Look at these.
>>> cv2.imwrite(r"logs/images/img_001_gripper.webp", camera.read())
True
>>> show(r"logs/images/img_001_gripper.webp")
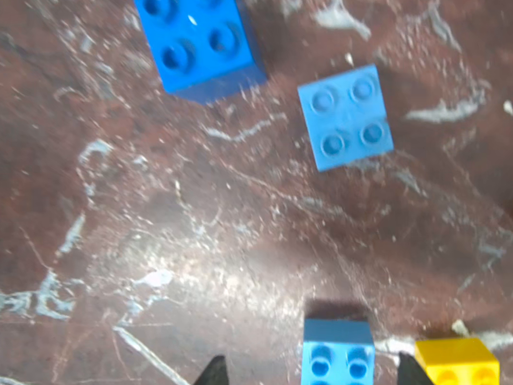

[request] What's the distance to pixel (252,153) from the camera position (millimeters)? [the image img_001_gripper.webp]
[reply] The z-distance from the camera to pixel (252,153) is 153 mm.
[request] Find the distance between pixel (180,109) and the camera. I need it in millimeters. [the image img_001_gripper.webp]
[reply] Pixel (180,109) is at a depth of 156 mm.
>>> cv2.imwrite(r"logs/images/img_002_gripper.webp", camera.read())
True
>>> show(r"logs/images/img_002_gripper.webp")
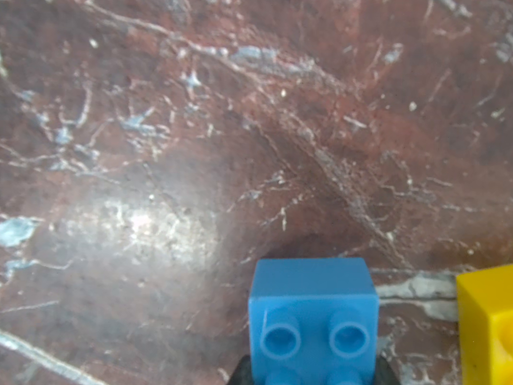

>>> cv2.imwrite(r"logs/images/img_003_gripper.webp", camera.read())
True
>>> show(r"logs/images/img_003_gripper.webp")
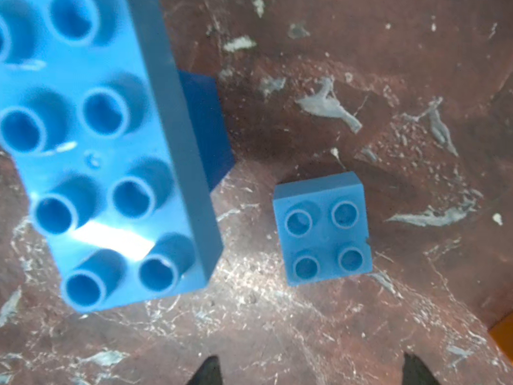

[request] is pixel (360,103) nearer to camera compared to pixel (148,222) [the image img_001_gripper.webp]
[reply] Yes
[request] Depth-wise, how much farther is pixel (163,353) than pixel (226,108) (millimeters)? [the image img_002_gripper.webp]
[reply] Behind pixel (226,108), at a greater camera distance, sits pixel (163,353), by 23 mm.
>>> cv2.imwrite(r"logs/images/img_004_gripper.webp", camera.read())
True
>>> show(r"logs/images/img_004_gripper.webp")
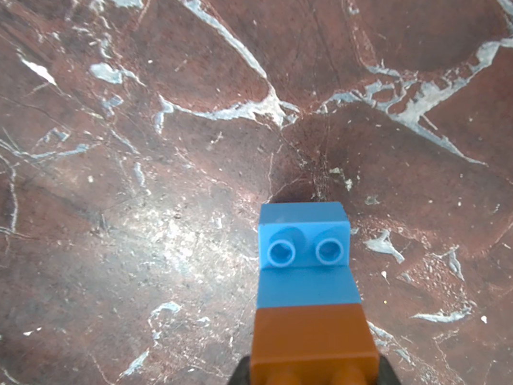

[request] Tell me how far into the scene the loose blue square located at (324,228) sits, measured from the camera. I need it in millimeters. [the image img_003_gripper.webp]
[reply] The camera is separated from the loose blue square located at (324,228) by 114 mm.
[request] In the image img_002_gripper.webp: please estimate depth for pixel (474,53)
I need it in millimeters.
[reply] Pixel (474,53) appears at a camera distance of 75 mm.
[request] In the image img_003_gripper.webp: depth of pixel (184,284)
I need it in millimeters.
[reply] The distance from the camera to pixel (184,284) is 77 mm.
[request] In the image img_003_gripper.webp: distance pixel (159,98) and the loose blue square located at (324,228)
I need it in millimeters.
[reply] Straight-line distance, pixel (159,98) to the loose blue square located at (324,228): 68 mm.
